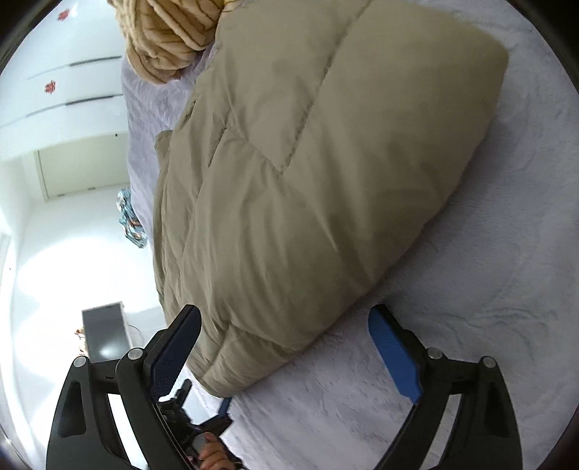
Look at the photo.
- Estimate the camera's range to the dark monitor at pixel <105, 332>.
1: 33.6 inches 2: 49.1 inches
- 2
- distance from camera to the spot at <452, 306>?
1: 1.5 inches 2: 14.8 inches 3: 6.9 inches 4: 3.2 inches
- 4
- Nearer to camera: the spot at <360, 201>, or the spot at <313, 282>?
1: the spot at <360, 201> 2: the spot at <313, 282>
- 1
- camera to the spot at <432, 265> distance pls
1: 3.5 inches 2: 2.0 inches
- 1
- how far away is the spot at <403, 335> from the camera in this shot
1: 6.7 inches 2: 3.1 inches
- 2
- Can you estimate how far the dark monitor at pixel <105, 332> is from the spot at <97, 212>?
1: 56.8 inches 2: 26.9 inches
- 1
